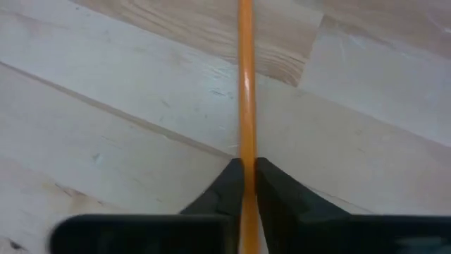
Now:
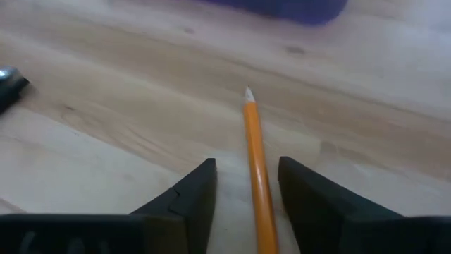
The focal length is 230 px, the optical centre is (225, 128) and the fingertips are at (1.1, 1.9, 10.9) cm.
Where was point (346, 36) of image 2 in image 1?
out of view
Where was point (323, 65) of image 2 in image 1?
out of view
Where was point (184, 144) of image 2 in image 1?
[190, 17]
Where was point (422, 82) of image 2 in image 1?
out of view
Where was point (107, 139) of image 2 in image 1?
[109, 12]
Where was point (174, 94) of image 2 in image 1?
out of view
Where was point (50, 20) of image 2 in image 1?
out of view
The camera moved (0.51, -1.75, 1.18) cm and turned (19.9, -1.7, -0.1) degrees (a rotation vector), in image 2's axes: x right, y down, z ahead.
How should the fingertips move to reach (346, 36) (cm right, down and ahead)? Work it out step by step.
Match in image 1: out of view, so can't triangulate
Estimated depth ≈ 12.2 cm
Right of the camera = (x - centre x) × depth / focal length = (346 - 225) × 12.2 / 230 = 6.4 cm
Down from the camera = (y - centre y) × depth / focal length = (36 - 128) × 12.2 / 230 = -4.9 cm
From the fingertips = (right, down, depth) - fingertips = (6.4, -4.9, 12.2) - (1.1, 1.9, 10.9) = (5.3, -6.8, 1.3) cm
Would closing now pinch that exact spot? no
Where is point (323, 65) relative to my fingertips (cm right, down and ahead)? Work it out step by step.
Match in image 1: out of view, so can't triangulate
Estimated depth ≈ 11.2 cm
Right of the camera = (x - centre x) × depth / focal length = (323 - 225) × 11.2 / 230 = 4.8 cm
Down from the camera = (y - centre y) × depth / focal length = (65 - 128) × 11.2 / 230 = -3.1 cm
From the fingertips = (right, down, depth) - fingertips = (4.8, -3.1, 11.2) - (1.1, 1.9, 10.9) = (3.7, -5.0, 0.3) cm
Would closing now pinch that exact spot? no
